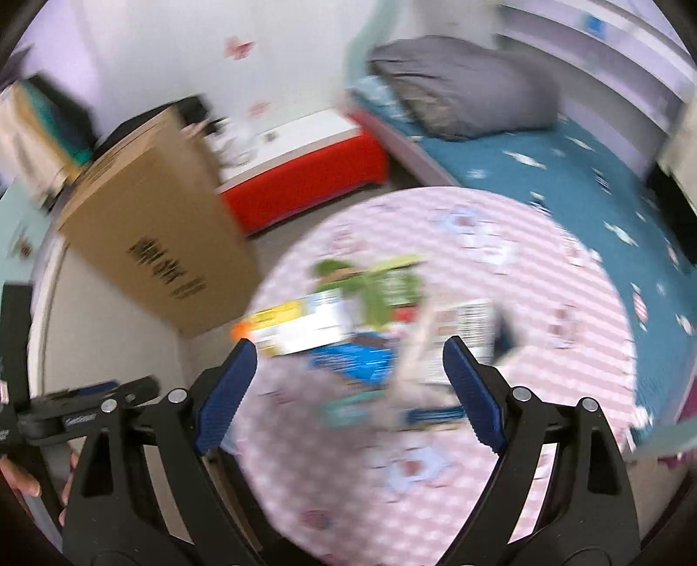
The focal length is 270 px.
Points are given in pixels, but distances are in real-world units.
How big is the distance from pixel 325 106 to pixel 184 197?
98.3 centimetres

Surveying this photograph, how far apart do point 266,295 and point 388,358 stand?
0.179 m

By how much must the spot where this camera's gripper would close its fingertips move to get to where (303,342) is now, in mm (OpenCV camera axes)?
(-46, 36, 123)

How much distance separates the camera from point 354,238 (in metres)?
0.368

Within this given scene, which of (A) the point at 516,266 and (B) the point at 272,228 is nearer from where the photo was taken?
(A) the point at 516,266

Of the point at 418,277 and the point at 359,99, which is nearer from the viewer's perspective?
the point at 418,277

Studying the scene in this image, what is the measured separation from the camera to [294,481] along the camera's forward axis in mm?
212

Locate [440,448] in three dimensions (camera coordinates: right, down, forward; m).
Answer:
(0.091, 0.183, 0.217)

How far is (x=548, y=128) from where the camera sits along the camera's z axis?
0.965 meters

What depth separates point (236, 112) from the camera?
1053 mm

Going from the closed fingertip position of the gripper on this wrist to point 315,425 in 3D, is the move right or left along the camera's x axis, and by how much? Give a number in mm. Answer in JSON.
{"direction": "left", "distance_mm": 38}

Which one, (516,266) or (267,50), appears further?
(267,50)

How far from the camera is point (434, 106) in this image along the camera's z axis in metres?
0.816

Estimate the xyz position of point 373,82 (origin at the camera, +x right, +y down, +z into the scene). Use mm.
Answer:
(111, -911, 1088)

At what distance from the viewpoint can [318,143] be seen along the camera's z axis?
1.076 m

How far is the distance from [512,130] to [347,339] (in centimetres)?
122.3

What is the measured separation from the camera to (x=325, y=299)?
0.833 ft

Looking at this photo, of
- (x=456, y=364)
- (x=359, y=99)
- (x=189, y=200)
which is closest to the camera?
(x=456, y=364)

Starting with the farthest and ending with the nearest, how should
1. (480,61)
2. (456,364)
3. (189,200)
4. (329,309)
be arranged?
(480,61) > (189,200) > (329,309) > (456,364)

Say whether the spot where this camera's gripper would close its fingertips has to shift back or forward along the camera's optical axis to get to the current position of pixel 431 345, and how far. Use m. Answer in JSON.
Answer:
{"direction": "forward", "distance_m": 0.088}

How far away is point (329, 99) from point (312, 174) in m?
0.481

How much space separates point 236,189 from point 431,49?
3.660ft

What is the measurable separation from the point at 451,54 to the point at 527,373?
4.382 ft

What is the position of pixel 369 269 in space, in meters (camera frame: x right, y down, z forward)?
(0.024, 0.002, 0.338)

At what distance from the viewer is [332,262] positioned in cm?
32.1

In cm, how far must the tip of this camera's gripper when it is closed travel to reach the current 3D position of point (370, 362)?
12.7
